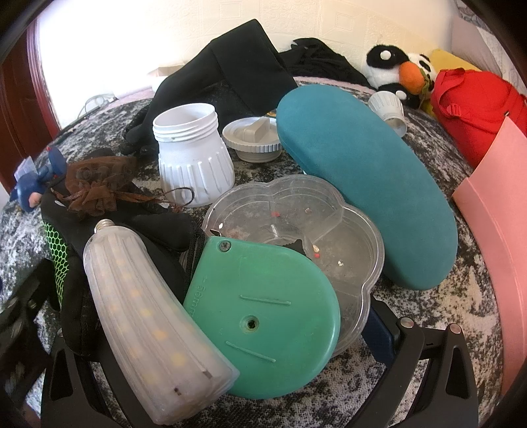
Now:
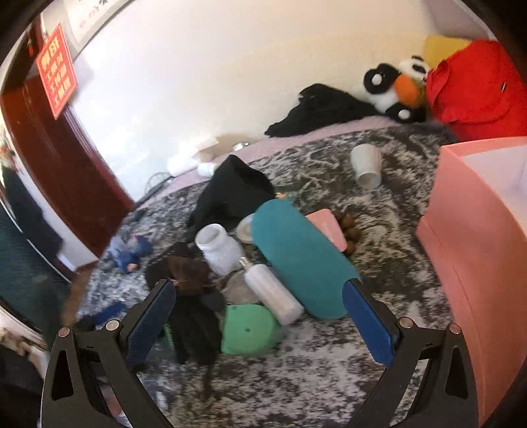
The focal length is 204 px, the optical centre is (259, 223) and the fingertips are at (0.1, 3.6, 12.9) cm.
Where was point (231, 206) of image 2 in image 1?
[228, 92]
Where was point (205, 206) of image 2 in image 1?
[180, 83]
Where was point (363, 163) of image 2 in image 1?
[391, 107]
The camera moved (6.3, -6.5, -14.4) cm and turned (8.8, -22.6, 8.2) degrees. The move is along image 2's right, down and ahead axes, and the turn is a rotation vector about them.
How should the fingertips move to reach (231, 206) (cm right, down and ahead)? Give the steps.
Match in image 1: (228, 92)
Lens distortion: too large to triangulate
Estimated depth ≈ 32.7 cm
Right of the camera = (x - centre x) × depth / focal length = (231 - 259) × 32.7 / 204 = -4.5 cm
Down from the camera = (y - centre y) × depth / focal length = (206 - 223) × 32.7 / 204 = -2.7 cm
From the fingertips = (right, down, depth) - fingertips = (-4.5, -2.7, 32.7) - (0.1, 3.6, 12.9) = (-4.6, -6.3, 19.8) cm
Would closing now pinch that exact spot? no
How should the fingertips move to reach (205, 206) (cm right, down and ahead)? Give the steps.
Match in image 1: (180, 83)
Lens distortion: too large to triangulate
Estimated depth ≈ 34.2 cm
Right of the camera ≈ -9.4 cm
Down from the camera ≈ -2.9 cm
From the fingertips = (right, down, depth) - fingertips = (-9.4, -2.9, 34.2) - (0.1, 3.6, 12.9) = (-9.5, -6.5, 21.3) cm
Would closing now pinch that exact spot? no
